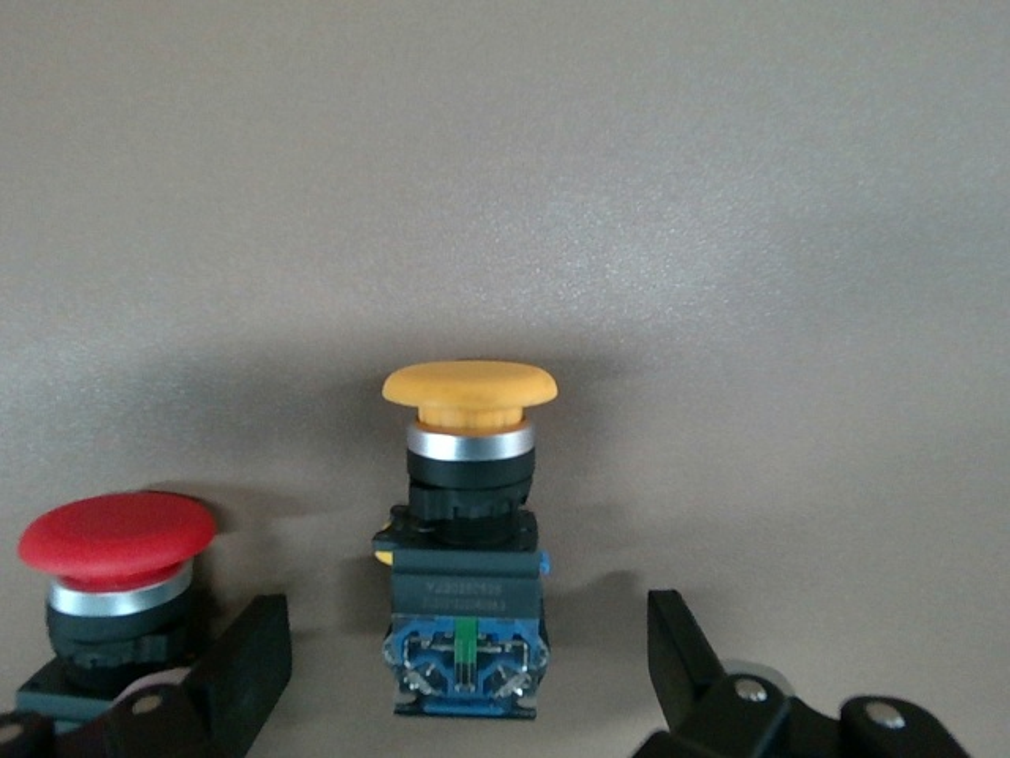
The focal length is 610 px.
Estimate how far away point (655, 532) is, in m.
0.161
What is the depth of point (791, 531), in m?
0.160
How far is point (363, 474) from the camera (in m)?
0.160
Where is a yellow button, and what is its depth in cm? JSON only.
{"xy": [458, 395], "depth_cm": 13.3}
